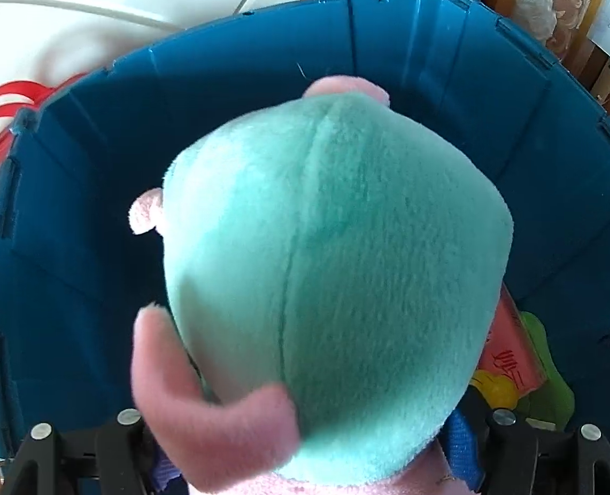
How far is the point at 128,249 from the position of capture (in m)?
0.27

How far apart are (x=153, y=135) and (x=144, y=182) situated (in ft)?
0.18

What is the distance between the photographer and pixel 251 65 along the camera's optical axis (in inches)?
9.49

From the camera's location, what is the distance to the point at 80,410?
135 mm

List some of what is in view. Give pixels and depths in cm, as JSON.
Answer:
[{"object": "blue plastic bin", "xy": [422, 64], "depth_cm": 28.3}, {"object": "mint-green dress", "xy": [330, 277], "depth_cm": 7.0}]

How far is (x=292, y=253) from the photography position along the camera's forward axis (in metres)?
0.07

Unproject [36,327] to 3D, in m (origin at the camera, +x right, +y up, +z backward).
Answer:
(-0.146, -0.041, -0.131)

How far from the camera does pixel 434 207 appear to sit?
7.3cm

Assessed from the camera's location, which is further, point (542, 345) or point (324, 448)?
point (542, 345)

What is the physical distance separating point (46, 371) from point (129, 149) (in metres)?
0.20

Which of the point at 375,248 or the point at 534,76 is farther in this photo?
the point at 534,76

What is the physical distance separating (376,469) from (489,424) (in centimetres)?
3.4

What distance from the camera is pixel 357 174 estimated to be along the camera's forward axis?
0.07m

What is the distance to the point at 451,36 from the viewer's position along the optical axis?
0.775ft

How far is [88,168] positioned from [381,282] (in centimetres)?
27.5

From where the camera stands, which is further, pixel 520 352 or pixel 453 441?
pixel 520 352

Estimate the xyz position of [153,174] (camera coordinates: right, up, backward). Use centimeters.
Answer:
(-14.7, 7.2, -29.1)

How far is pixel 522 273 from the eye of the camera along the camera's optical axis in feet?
0.85
